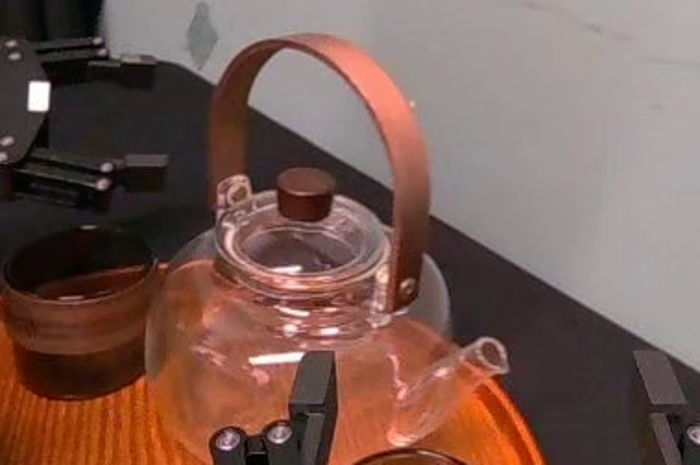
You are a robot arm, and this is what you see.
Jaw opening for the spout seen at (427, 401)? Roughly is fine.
About 0.02 metres.
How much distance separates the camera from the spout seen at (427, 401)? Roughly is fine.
About 0.30 metres.
